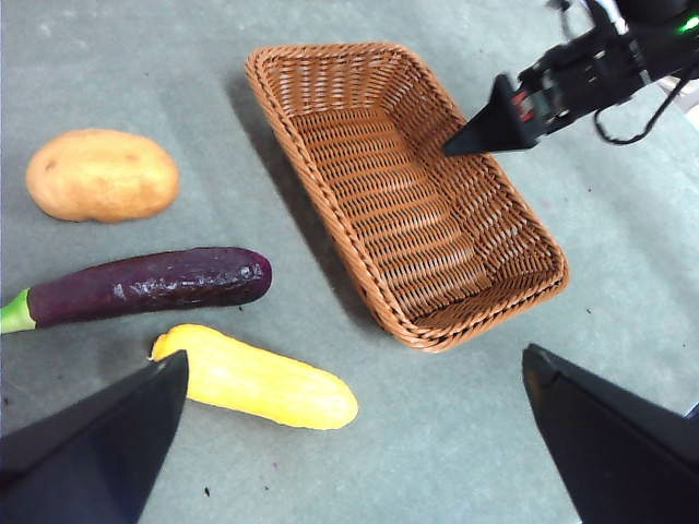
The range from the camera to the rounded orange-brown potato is 324 mm.
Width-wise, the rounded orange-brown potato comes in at 62 mm.
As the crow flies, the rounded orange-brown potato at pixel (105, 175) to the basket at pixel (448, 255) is 288 mm.
